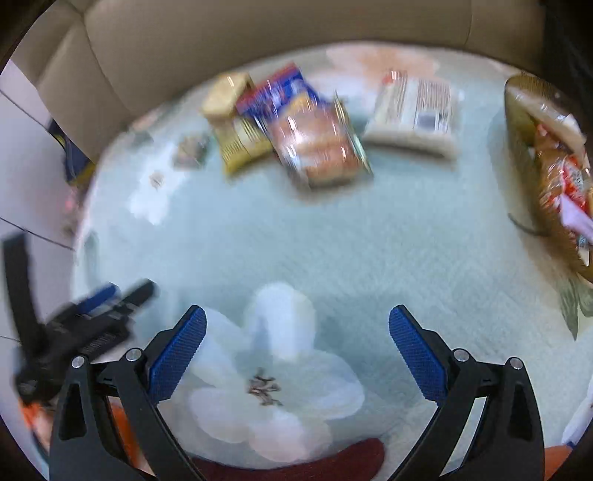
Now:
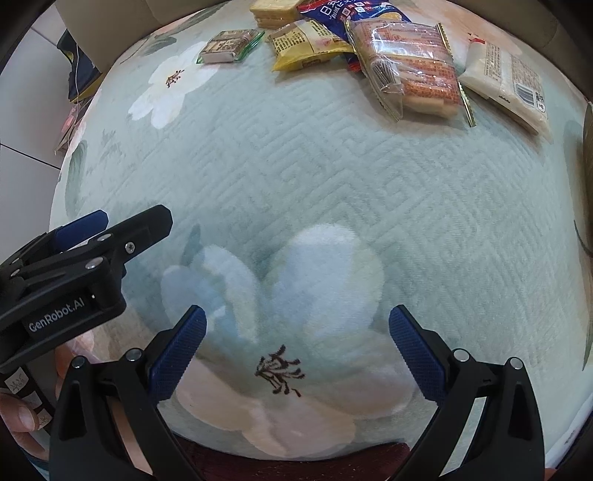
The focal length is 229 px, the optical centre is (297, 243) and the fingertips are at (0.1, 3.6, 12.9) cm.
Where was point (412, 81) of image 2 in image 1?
[312, 166]
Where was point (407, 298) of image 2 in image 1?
[335, 324]
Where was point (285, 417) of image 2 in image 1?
[273, 423]
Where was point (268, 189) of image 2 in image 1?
[232, 265]
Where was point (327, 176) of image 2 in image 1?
[268, 249]
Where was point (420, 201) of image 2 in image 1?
[335, 253]
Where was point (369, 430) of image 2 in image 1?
[341, 429]
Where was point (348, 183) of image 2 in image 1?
[282, 252]
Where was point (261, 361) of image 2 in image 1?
[249, 382]
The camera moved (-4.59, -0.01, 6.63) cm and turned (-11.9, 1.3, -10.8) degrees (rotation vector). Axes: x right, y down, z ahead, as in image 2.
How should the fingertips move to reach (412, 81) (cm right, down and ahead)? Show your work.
Same point in image 1: (312, 166)
Lens distortion: too large to triangulate
Depth ≈ 10.0 cm
Right of the camera ≈ 7.0 cm
Down from the camera ≈ -9.9 cm
From the fingertips = (right, down, depth) - fingertips = (7.0, -9.9, 10.0) - (0.1, 3.6, 12.9) = (6.9, -13.5, -2.9) cm
Between the fingers? no
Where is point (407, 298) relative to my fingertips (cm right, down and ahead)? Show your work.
Same point in image 1: (335, 324)
Lens distortion: too large to triangulate
Depth ≈ 12.0 cm
Right of the camera ≈ 6.4 cm
Down from the camera ≈ 3.2 cm
From the fingertips = (right, down, depth) - fingertips = (6.4, 3.2, 12.0) - (0.1, 3.6, 12.9) = (6.3, -0.4, -0.9) cm
Between the fingers? no
